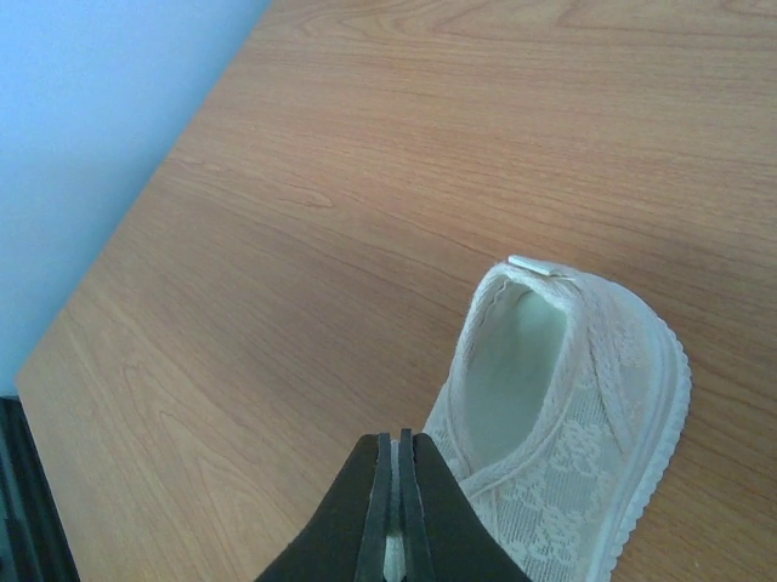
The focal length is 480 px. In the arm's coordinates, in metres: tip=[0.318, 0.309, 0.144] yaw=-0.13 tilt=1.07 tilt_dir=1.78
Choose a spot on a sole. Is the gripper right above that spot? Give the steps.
Sole: pixel (662, 431)
Spot straight below the gripper: (508, 494)
Gap right in the picture: about 0.044 m
Gap up in the picture: about 0.023 m
Picture right, in the arm's axes = (cos(yaw), sin(yaw)) = (cos(-0.13), sin(-0.13)) = (0.992, -0.130)
Picture up, in the arm's axes = (-sin(yaw), cos(yaw)) = (0.130, 0.992)
Move = gap right * picture right + gap up * picture up = 0.044 * (0.992, -0.130) + 0.023 * (0.130, 0.992) = (0.047, 0.017) m
New position = tip + move = (0.318, 0.309) + (0.047, 0.017) = (0.365, 0.326) m
Distance to move = sqrt(0.047^2 + 0.017^2) = 0.050 m
Lined up (within 0.02 m)? 0.050 >= 0.02, so no
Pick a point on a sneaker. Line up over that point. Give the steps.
Sneaker: pixel (560, 412)
Spot straight below the gripper: (508, 494)
Gap right in the picture: about 0.020 m
Gap up in the picture: about 0.021 m
Picture right, in the arm's axes = (cos(yaw), sin(yaw)) = (cos(-0.13), sin(-0.13)) = (0.992, -0.130)
Picture up, in the arm's axes = (-sin(yaw), cos(yaw)) = (0.130, 0.992)
Move = gap right * picture right + gap up * picture up = 0.020 * (0.992, -0.130) + 0.021 * (0.130, 0.992) = (0.023, 0.018) m
New position = tip + move = (0.318, 0.309) + (0.023, 0.018) = (0.341, 0.327) m
Distance to move = sqrt(0.023^2 + 0.018^2) = 0.029 m
Lined up to begin with (within 0.02 m)? 0.029 >= 0.02, so no
